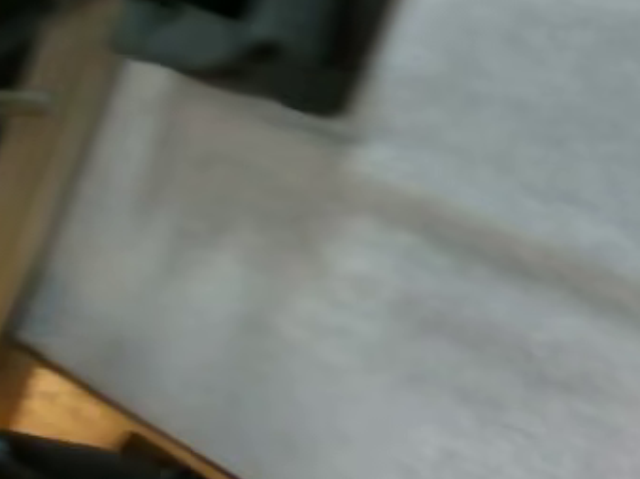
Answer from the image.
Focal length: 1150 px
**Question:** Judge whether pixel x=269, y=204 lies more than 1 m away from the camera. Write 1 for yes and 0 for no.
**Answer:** 0

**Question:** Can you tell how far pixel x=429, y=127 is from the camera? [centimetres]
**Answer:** 51.3 cm.

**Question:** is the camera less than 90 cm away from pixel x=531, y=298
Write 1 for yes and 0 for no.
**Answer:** 1

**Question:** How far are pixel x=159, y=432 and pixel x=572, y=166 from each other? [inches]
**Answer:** 9.9 in.

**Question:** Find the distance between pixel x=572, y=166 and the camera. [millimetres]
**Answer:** 455 mm.

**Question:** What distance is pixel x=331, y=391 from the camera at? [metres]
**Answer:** 0.506 m.

